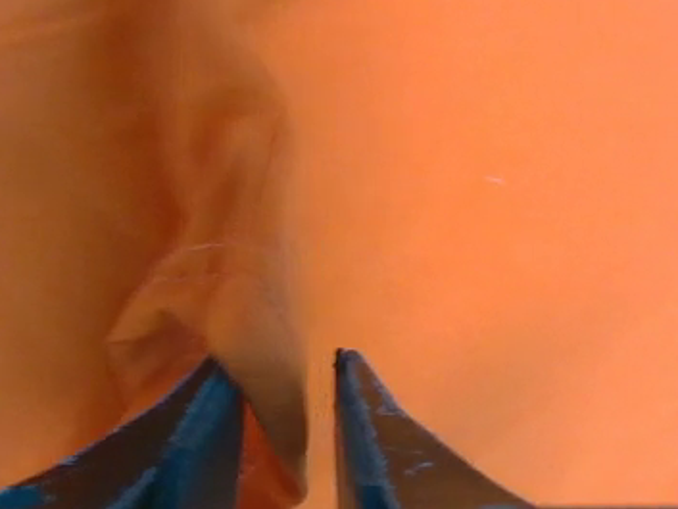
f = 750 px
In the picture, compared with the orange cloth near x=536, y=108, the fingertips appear lower.
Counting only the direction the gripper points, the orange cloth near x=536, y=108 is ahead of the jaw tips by 7.7 cm.
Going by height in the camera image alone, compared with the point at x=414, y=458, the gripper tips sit higher.
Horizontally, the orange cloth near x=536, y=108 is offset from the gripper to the right.
